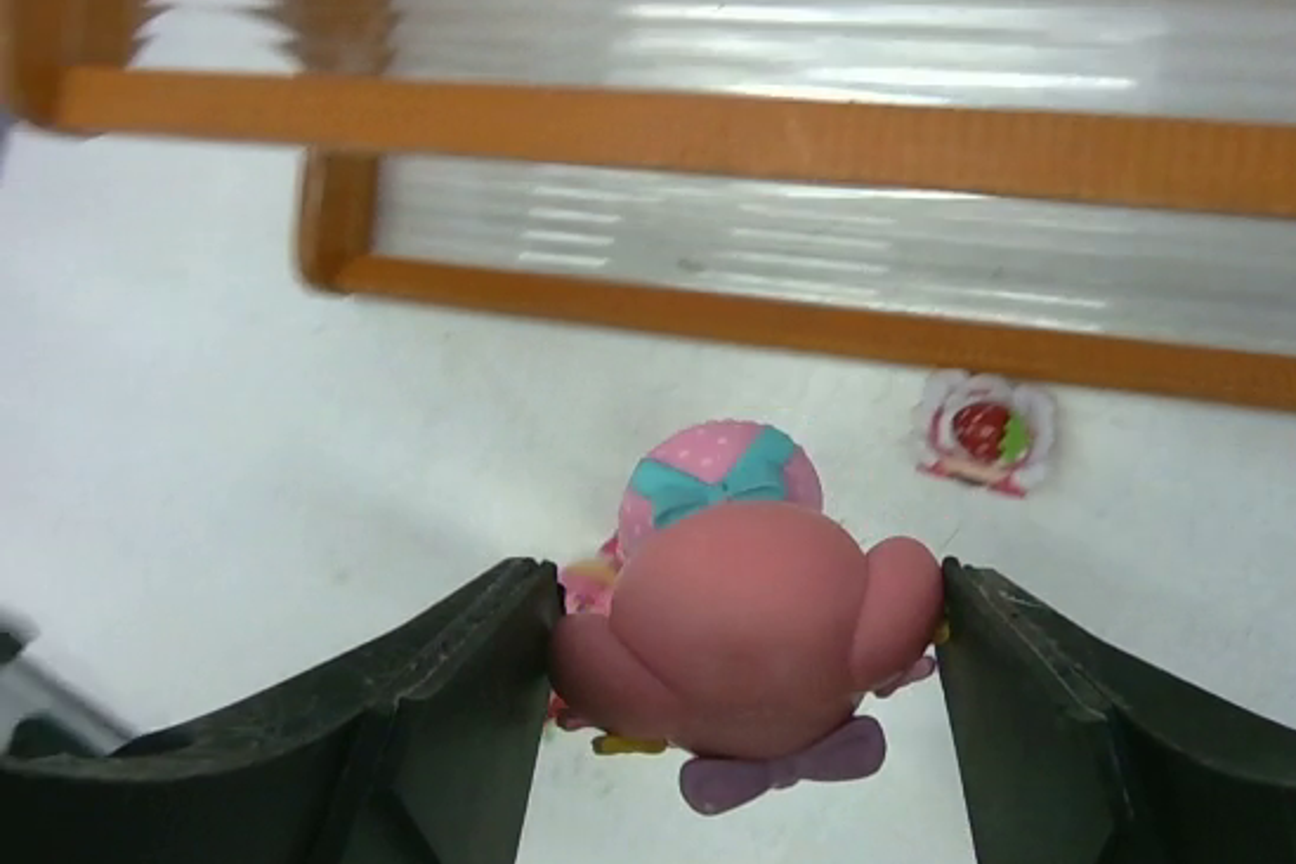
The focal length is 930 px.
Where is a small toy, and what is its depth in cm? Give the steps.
Pixel: (983, 423)
Edges: (916, 412), (1048, 447)
Apparent size = sqrt((1048 - 916)^2 + (447 - 412)^2) = 137 px
Real size: about 4.9 cm
Distance from the camera = focal length * real size / apparent size = 930 * 4.9 / 137 = 33.3 cm
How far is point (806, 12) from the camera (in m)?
0.377
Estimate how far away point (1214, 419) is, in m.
0.346
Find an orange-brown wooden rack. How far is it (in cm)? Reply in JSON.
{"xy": [72, 29], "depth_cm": 28.5}
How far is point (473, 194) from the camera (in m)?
0.420
